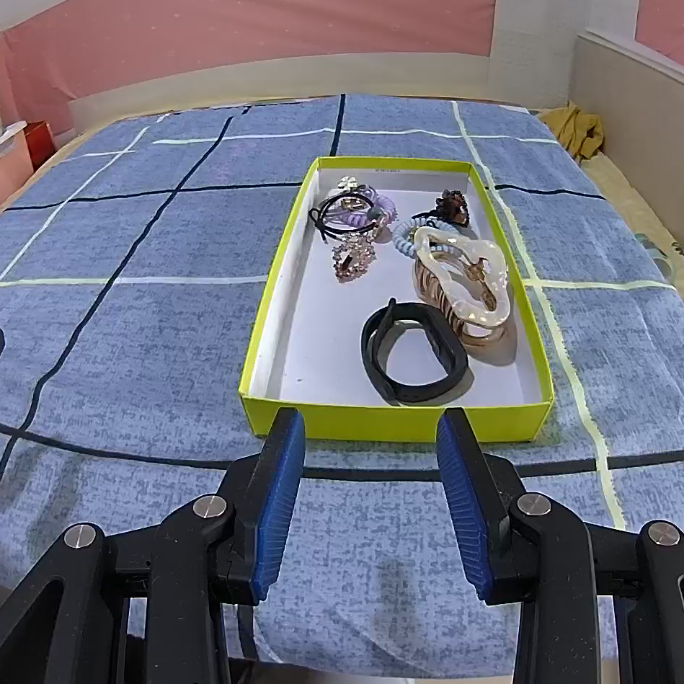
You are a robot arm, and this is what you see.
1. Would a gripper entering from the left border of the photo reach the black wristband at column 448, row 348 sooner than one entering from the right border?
no
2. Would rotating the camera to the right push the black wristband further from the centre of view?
no
